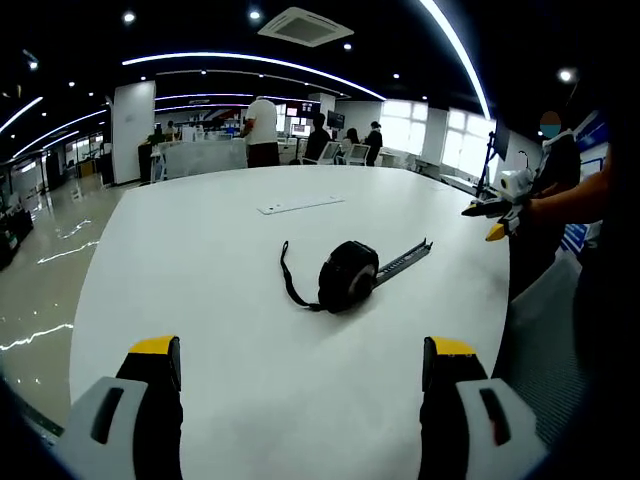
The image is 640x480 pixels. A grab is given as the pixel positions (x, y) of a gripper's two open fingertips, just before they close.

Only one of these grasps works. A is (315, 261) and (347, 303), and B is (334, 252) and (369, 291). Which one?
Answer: B

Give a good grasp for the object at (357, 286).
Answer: [[319, 261], [384, 274]]

